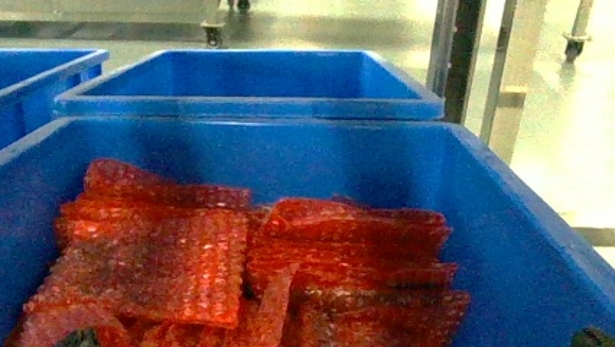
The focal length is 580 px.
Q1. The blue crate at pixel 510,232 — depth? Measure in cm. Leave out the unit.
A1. 33.5

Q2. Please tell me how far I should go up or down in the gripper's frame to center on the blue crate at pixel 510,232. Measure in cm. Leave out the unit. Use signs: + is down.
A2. 10.8

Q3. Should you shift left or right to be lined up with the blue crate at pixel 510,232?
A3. right

